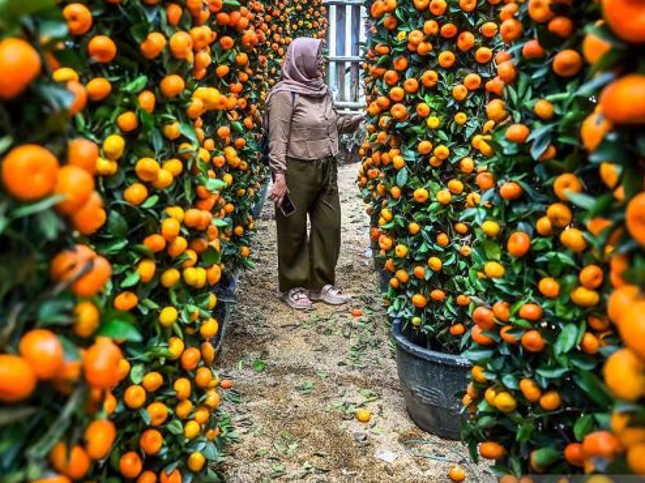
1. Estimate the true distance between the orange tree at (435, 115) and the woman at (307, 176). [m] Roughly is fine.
1.1
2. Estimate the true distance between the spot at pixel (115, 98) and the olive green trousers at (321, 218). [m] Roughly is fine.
2.3
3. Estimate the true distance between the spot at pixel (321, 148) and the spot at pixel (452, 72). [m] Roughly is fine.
1.1
